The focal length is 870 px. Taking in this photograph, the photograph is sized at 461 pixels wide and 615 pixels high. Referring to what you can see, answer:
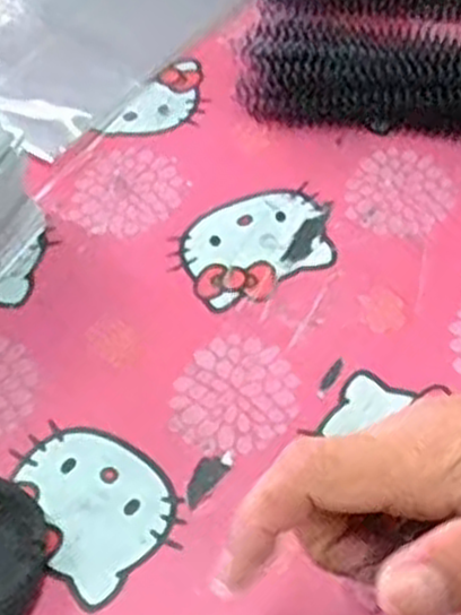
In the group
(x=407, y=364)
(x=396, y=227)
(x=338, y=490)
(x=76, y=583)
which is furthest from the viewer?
(x=396, y=227)

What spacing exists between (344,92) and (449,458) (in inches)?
14.16

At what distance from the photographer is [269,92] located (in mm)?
543

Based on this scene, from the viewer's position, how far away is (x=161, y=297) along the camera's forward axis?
0.47m

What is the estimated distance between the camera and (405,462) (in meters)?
0.23

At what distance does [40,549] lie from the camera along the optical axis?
37.5cm

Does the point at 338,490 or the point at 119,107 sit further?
the point at 119,107

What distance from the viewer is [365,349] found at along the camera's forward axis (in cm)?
44.3

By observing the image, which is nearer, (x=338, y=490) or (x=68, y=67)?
(x=338, y=490)

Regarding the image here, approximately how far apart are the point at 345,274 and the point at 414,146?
0.11 meters

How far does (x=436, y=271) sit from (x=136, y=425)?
181 mm

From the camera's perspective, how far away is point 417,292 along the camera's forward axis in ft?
1.52

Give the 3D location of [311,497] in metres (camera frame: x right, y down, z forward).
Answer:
(0.021, 0.050, 0.228)

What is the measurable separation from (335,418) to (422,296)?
8.8 cm

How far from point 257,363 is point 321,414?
4.4 cm

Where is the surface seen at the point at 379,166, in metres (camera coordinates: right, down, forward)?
(0.089, -0.084, 0.518)

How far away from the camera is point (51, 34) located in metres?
0.62

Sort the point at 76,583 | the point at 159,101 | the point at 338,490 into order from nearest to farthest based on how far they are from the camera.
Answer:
the point at 338,490, the point at 76,583, the point at 159,101

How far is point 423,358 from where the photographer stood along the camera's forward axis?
0.44 meters

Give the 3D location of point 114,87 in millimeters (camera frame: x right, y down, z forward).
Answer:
(-76, -145, 587)

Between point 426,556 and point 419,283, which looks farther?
point 419,283

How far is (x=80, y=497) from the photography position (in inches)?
16.03

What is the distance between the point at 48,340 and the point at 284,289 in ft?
0.41
